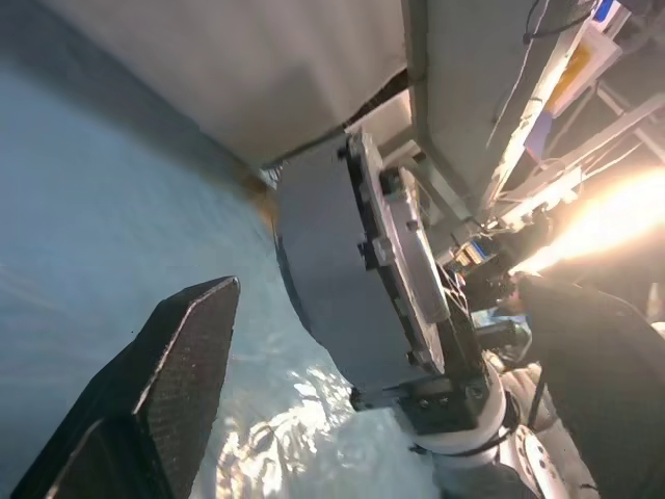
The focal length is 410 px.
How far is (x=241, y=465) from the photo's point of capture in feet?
0.938

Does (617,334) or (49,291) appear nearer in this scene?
(617,334)

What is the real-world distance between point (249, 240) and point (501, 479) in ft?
1.818

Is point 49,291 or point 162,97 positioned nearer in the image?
point 49,291

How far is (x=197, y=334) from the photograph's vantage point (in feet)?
0.259

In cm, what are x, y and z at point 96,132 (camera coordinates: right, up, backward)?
(-25.0, 12.6, -42.5)

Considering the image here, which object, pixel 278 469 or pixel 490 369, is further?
pixel 278 469

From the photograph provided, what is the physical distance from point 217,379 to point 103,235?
28.1 cm

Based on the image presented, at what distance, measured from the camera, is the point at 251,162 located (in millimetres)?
977

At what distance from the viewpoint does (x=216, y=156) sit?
846 millimetres

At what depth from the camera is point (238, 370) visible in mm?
367

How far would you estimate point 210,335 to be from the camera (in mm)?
87

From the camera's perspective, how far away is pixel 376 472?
49.7cm

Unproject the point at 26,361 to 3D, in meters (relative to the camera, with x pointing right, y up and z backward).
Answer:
(-0.151, -0.054, -0.198)

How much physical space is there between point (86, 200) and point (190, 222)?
166 millimetres

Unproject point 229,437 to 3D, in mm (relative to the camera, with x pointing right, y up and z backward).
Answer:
(-76, -135, -295)

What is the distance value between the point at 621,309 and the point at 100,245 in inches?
12.90

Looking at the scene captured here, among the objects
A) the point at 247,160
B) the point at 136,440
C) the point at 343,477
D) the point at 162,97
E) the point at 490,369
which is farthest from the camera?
the point at 247,160

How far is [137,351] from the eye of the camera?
0.067 metres

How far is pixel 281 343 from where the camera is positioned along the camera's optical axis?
499mm

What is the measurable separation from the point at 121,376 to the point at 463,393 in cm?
17.2

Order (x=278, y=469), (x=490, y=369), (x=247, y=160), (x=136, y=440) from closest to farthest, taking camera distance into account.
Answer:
(x=136, y=440), (x=490, y=369), (x=278, y=469), (x=247, y=160)

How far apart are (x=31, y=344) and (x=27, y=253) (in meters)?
0.065
